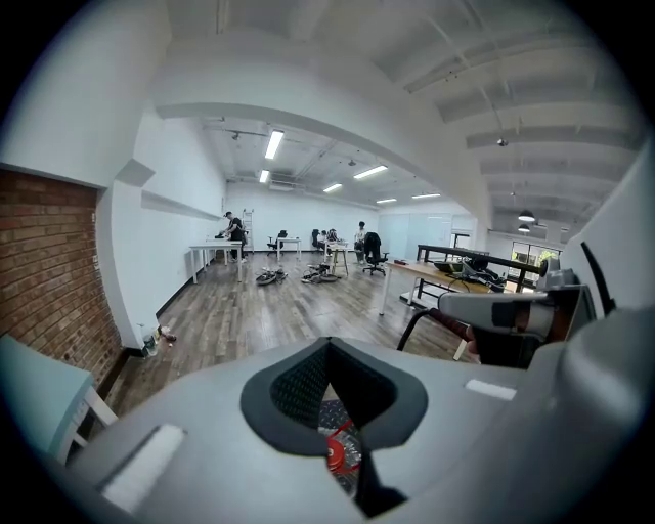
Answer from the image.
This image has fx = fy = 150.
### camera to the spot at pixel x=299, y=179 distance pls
Roughly 5.88 m.

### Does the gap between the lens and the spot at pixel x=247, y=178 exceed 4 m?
Yes.

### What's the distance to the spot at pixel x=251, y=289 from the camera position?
Roughly 2.53 m.

